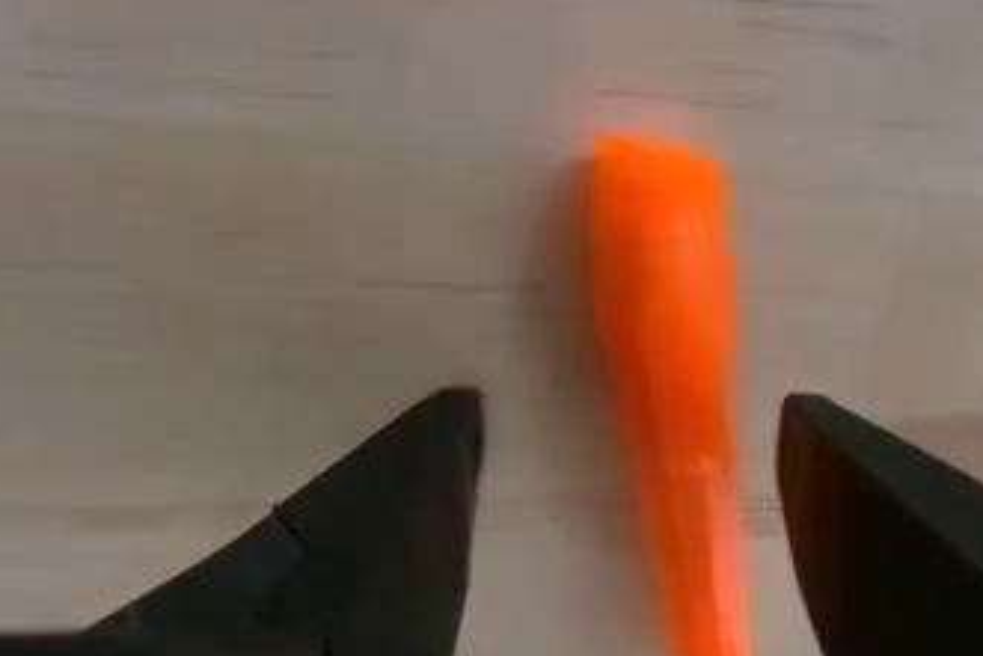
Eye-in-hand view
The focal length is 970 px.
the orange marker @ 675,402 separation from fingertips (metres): 0.008
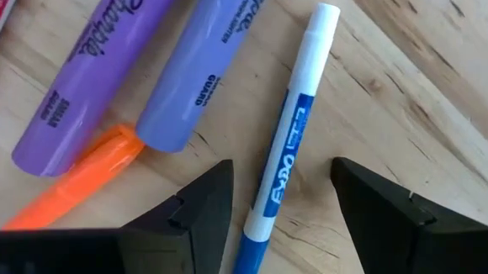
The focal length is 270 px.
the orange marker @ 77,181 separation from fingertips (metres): 0.075
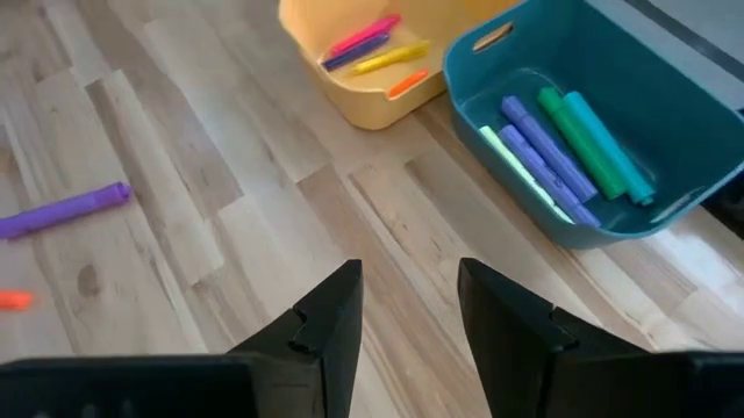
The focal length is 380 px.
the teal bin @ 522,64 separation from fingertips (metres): 0.339
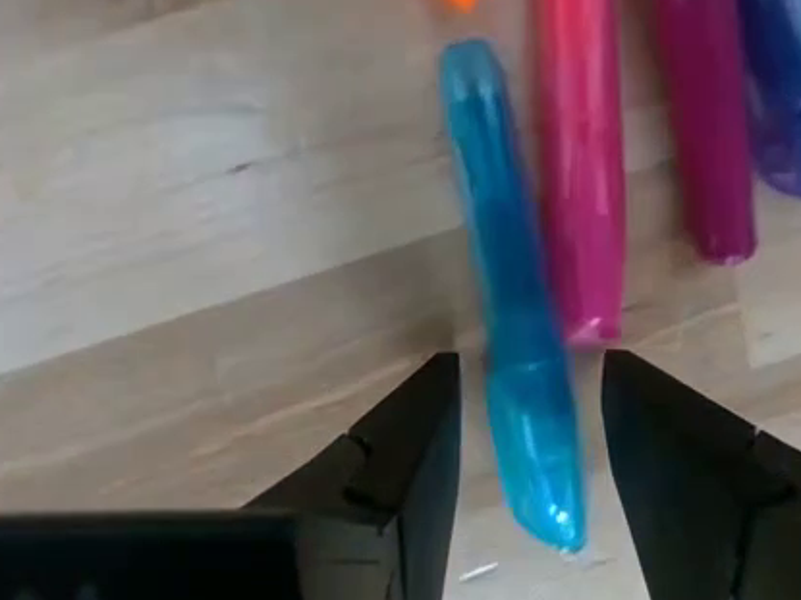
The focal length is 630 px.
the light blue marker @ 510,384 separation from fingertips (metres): 0.007
